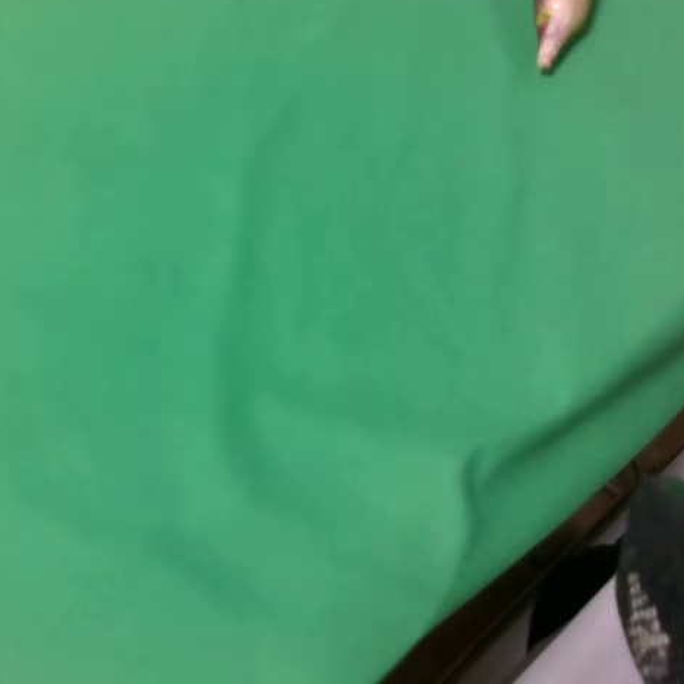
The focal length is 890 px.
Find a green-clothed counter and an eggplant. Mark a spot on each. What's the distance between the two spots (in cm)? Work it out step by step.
Green-clothed counter: at (131, 274), depth ≈ 40.8 cm
Eggplant: at (561, 16), depth ≈ 42.1 cm
Difference in the image plane ≈ 23.4 cm
Depth difference = 42.1 − 40.8 = 1.3 cm
Total distance = √(difference in the image plane² + depth difference²) = √(23.4² + 1.3²) = 23.4 cm
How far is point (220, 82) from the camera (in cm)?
45.4
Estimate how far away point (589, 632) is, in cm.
33.5
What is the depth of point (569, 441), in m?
0.369
